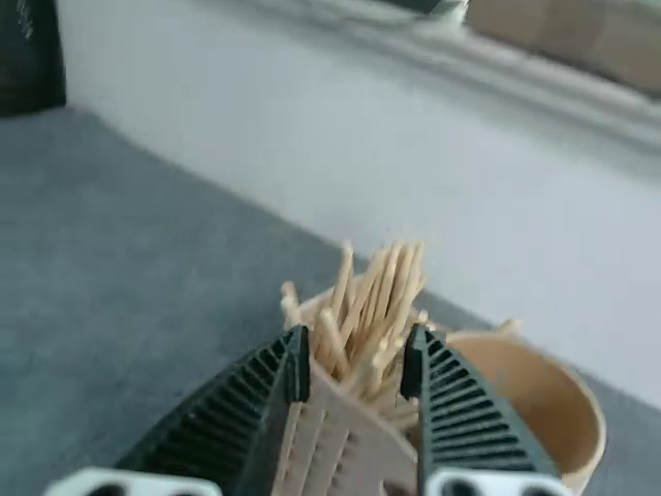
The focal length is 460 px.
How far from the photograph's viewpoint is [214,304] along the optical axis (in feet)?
1.434

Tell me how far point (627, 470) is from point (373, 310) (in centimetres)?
29.8

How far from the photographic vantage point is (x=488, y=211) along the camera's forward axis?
44.5 cm

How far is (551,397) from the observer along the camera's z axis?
0.211m

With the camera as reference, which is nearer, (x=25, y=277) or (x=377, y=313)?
(x=377, y=313)

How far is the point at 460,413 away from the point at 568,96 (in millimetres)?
326

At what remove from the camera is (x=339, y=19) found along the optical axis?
1.314 feet

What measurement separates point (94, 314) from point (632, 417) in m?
0.499

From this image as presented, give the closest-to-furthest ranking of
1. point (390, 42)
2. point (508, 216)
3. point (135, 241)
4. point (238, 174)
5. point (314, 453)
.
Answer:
point (314, 453)
point (390, 42)
point (508, 216)
point (135, 241)
point (238, 174)

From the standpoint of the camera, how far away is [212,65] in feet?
1.712

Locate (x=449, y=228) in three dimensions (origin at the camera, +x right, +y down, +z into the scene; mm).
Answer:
(109, -20, 473)

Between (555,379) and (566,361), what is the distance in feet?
1.006

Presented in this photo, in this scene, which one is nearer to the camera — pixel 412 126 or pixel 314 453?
pixel 314 453

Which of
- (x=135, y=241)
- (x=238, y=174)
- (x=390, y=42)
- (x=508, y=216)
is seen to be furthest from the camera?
(x=238, y=174)

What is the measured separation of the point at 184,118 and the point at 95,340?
1.017 feet

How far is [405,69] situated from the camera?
1.381ft

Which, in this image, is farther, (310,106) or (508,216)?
(310,106)

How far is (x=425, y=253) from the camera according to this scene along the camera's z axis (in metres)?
0.502

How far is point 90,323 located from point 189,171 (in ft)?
0.913

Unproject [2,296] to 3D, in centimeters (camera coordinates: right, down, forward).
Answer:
(-28.5, 4.0, 39.0)

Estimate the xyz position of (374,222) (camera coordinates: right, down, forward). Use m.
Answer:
(0.035, -0.029, 0.514)

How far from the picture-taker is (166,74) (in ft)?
1.838

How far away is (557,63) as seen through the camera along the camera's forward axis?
342 millimetres
